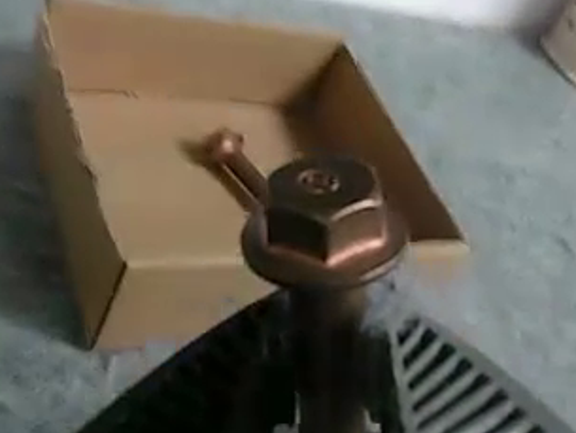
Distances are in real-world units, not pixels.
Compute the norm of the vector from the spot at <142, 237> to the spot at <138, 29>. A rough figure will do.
roughly 10 centimetres
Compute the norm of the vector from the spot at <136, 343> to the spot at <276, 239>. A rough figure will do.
roughly 22 centimetres
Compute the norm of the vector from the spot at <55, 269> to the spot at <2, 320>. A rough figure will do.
roughly 3 centimetres
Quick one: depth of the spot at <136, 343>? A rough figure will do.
It's 31 centimetres away.
